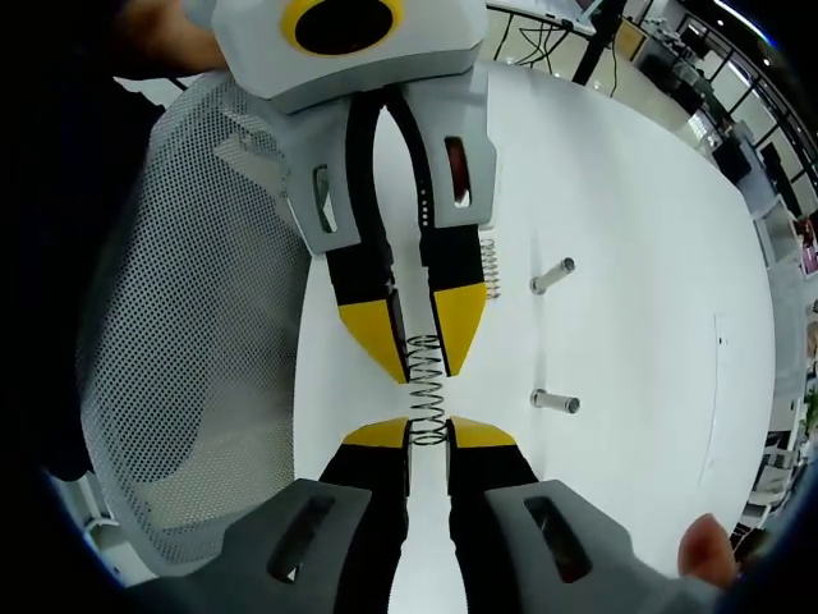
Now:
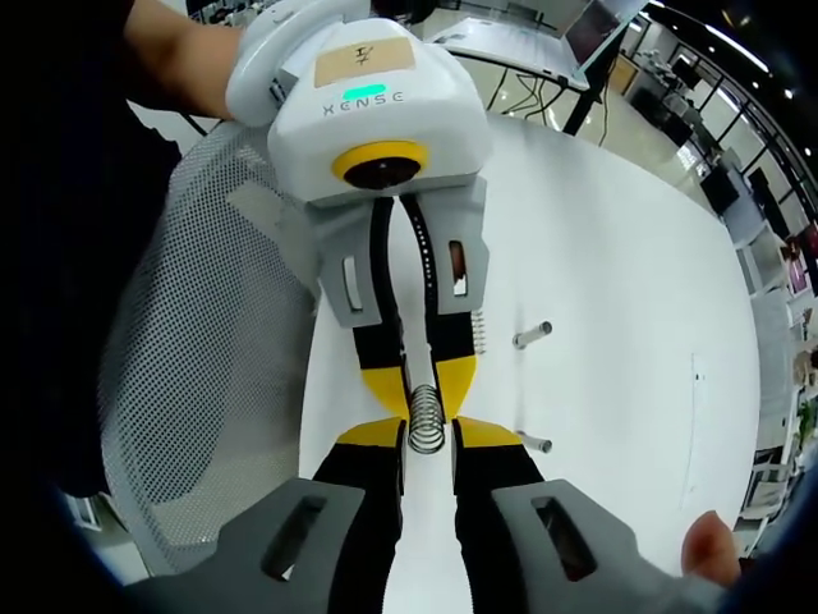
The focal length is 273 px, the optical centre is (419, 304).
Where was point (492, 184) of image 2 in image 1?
[498, 126]
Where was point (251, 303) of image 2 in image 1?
[237, 256]
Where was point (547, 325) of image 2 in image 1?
[569, 262]
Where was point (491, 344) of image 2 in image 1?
[505, 288]
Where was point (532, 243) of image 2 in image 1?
[545, 184]
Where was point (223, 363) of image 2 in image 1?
[207, 323]
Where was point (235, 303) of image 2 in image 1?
[220, 257]
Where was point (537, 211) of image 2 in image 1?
[548, 153]
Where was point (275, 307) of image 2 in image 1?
[265, 260]
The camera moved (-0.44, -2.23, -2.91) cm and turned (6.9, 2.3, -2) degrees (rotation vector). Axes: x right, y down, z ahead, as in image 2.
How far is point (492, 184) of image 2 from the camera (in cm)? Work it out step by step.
Match in image 1: (498, 126)
Lens distortion: too large to triangulate
Estimated depth ≈ 33.7 cm
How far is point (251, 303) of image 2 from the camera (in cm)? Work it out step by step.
Match in image 1: (237, 256)
Lens distortion: too large to triangulate
Estimated depth ≈ 21.9 cm
